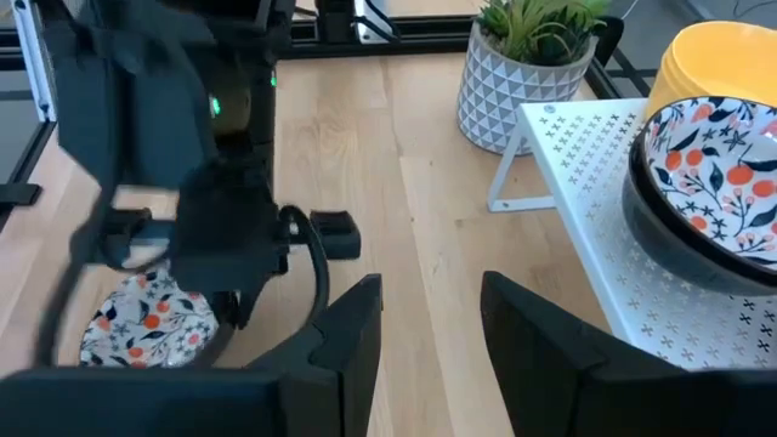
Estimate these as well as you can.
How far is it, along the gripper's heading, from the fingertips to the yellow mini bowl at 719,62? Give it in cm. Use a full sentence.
Only counting the approach direction, the yellow mini bowl at 719,62 is forward of the fingertip plane by 24.7 cm.
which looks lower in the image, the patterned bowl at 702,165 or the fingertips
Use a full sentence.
The fingertips are lower in the image.
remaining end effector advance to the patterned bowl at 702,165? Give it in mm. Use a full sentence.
Only counting the approach direction, the patterned bowl at 702,165 is forward of the fingertip plane by 152 mm.
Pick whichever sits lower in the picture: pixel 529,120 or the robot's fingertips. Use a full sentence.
The robot's fingertips are lower in the picture.
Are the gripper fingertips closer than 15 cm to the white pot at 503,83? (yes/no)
No.
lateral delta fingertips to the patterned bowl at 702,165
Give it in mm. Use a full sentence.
Taken left-right from the claw, the patterned bowl at 702,165 is located 189 mm to the right.
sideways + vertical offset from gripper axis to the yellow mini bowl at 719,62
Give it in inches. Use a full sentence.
To center the yellow mini bowl at 719,62 on the tool axis, the gripper moves 10.0 in to the right and 2.6 in up.
